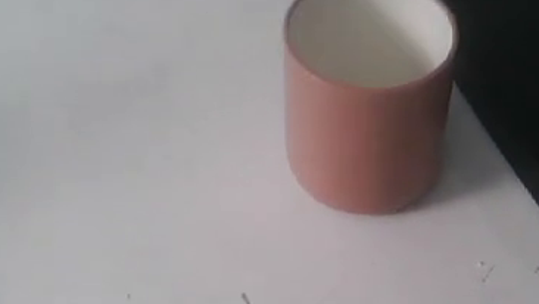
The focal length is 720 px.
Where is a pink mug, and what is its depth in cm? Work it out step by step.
Pixel: (368, 95)
Opposite edges: (284, 92), (451, 92)
Span in pixels = 451 - 284 = 167 px
Actual span: about 7.8 cm
Depth = focal length * actual span / span in pixels = 720 * 7.8 / 167 = 33.6 cm
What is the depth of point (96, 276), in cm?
35.6
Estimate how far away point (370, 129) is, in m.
0.328
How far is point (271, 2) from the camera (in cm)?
48.1
